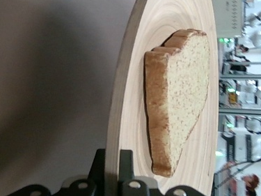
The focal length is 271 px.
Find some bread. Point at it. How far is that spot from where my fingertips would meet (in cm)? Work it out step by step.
Where the fingertips would meet: pixel (114, 175), depth ~ 16.4 cm
Bread: pixel (176, 98), depth ~ 22.6 cm
Ahead = object depth - fingertip depth = 22.6 - 16.4 = 6.2 cm
Right of the fingertips ~ 4.8 cm
Down from the fingertips ~ -4.1 cm
Distance = sqrt(ahead**2 + right**2 + down**2) = sqrt(6.2**2 + 4.8**2 + (-4.1)**2) = 8.8 cm
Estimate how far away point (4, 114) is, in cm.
19.5
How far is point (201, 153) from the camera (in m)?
0.335
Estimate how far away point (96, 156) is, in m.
0.151
